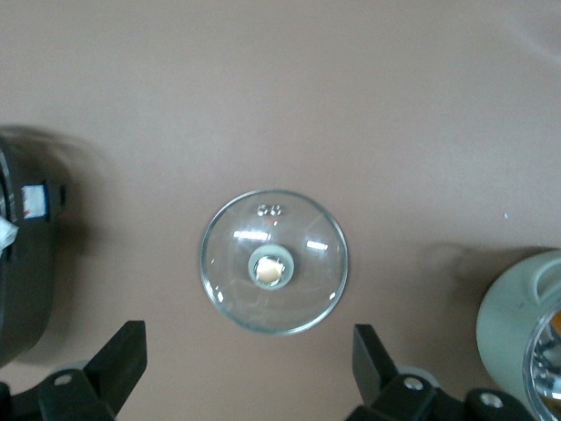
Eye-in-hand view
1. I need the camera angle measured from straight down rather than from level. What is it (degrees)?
6 deg
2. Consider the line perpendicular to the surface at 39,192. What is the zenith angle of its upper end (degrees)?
82 deg
